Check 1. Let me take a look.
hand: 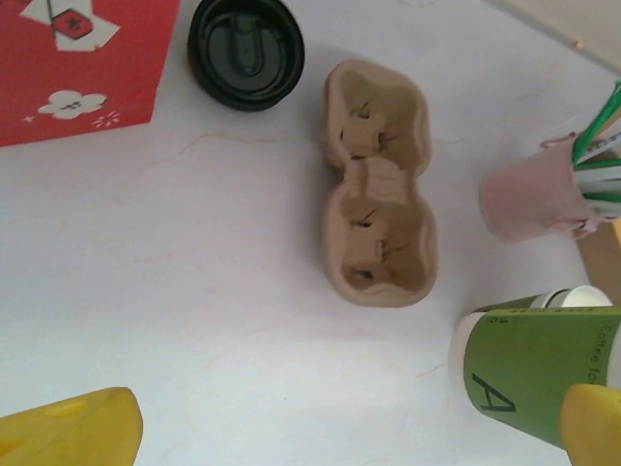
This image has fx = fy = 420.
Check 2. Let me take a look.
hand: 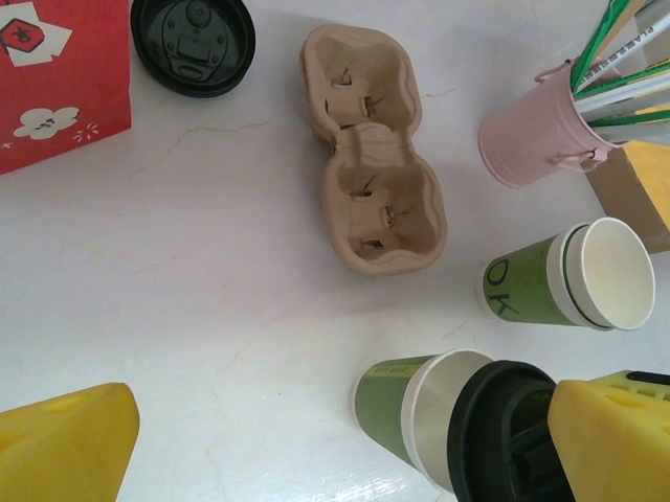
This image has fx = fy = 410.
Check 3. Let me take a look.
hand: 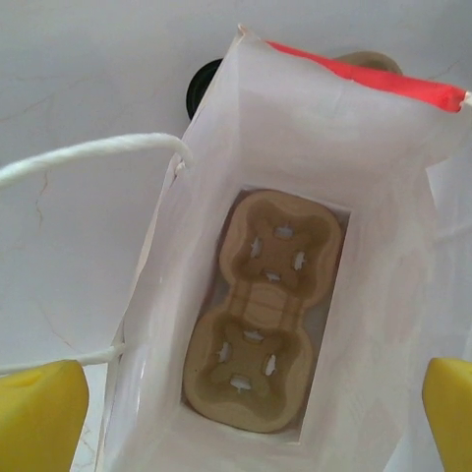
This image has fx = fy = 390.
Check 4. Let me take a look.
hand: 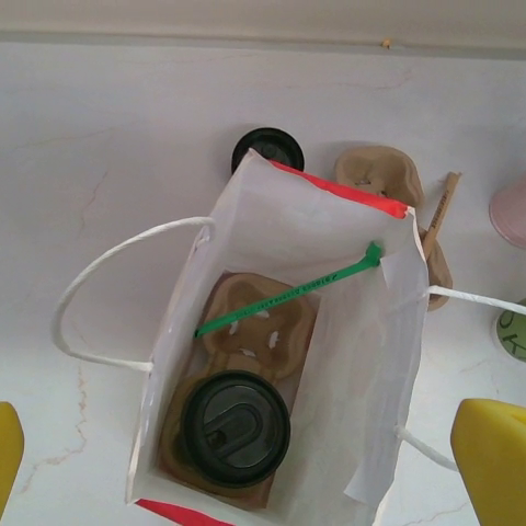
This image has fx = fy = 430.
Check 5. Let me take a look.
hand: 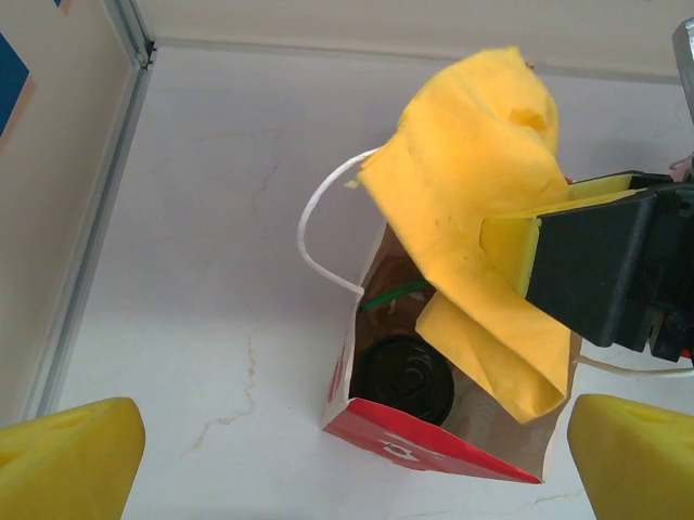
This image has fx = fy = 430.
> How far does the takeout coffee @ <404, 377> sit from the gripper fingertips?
27.7 cm
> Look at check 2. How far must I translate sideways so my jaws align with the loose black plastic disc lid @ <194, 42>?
Left: 11.6 cm
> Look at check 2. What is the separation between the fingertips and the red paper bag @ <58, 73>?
22.8 cm
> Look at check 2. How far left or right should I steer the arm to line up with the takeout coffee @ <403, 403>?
Right: 3.9 cm
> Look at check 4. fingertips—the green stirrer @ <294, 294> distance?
29.4 cm
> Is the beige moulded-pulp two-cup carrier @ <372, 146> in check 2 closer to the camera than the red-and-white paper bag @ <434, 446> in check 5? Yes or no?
No
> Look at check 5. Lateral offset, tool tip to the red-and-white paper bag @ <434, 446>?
Right: 4.6 cm
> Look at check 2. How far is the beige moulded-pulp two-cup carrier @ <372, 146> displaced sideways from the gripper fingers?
Right: 2.6 cm
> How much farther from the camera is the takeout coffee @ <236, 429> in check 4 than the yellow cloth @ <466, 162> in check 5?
12.4 cm
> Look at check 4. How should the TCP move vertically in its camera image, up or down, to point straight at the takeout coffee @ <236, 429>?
Down
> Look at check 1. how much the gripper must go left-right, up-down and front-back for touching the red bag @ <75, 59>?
Left: 14.3 cm, then up: 6.8 cm, then forward: 17.0 cm
